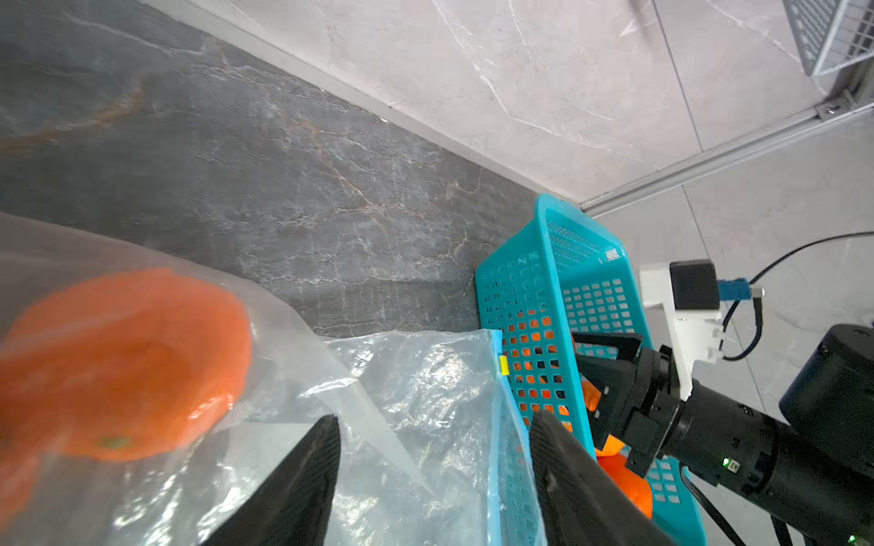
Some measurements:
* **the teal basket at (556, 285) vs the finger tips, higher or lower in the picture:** Higher
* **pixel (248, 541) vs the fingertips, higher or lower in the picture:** Lower
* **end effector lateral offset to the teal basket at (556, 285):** Right 95 mm
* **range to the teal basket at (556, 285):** 241 mm
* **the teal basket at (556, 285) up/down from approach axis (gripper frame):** Down 37 mm
